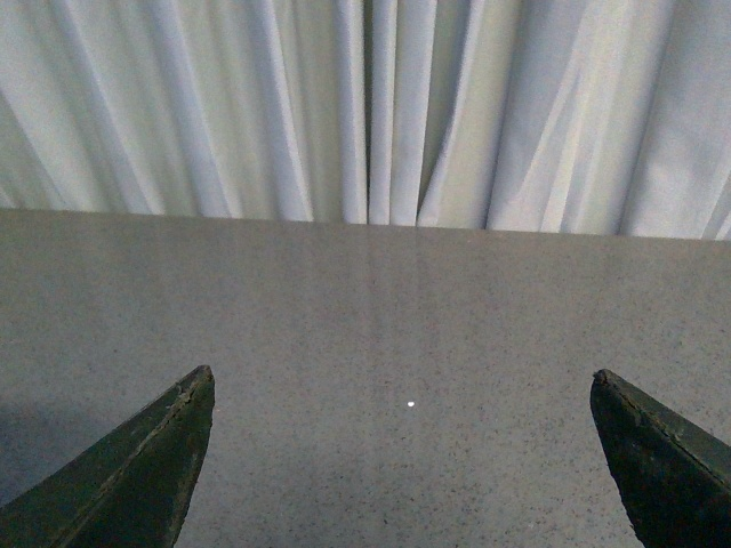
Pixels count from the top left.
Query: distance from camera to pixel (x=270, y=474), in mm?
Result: 337
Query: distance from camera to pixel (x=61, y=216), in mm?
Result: 750
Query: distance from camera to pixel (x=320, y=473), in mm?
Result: 337
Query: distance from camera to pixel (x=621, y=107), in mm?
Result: 556
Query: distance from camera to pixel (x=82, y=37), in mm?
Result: 599
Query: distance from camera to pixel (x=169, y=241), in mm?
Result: 669
